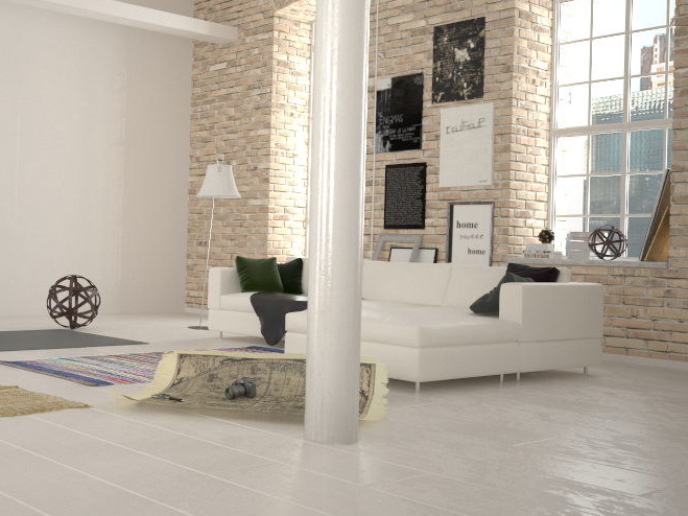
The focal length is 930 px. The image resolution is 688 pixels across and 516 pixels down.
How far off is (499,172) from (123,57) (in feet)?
16.6

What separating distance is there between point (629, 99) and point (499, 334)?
3.71m

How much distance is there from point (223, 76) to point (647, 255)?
581cm

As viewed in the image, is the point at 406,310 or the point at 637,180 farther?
the point at 637,180

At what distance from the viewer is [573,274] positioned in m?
8.74

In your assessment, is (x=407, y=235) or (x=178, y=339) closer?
(x=178, y=339)

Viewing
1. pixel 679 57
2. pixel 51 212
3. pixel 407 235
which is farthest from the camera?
pixel 51 212

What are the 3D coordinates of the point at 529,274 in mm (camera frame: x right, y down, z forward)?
(1347, 117, 7361)

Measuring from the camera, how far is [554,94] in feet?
31.6

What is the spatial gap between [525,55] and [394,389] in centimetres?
448

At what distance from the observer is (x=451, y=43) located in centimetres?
959

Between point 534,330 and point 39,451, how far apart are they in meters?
3.98

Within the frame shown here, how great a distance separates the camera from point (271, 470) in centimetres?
360

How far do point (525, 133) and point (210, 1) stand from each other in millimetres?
4891

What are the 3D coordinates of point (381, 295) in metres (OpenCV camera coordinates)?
(0.31, 0.32, 8.33)

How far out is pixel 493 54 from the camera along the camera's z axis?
9287 mm

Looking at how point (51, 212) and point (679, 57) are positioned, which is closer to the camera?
point (679, 57)

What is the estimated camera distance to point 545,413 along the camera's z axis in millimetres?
5429

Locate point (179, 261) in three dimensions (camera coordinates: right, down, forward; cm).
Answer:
(-217, 5, 1223)

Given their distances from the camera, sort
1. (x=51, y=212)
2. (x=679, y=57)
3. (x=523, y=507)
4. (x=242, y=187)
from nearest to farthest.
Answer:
(x=523, y=507) < (x=679, y=57) < (x=51, y=212) < (x=242, y=187)

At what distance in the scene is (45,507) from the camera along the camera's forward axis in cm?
286

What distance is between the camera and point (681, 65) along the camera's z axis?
8.15 m

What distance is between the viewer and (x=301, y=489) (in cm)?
335
